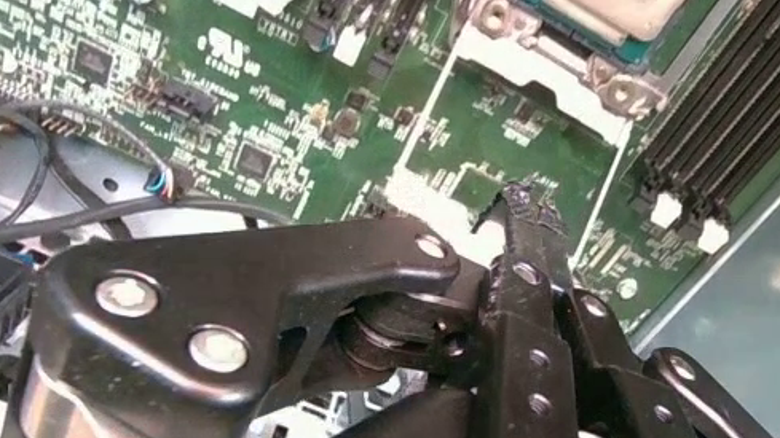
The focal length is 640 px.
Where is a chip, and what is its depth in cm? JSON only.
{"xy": [93, 64], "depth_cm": 20.5}
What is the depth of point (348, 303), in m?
0.098
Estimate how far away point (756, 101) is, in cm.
20.4
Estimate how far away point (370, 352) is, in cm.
10.8
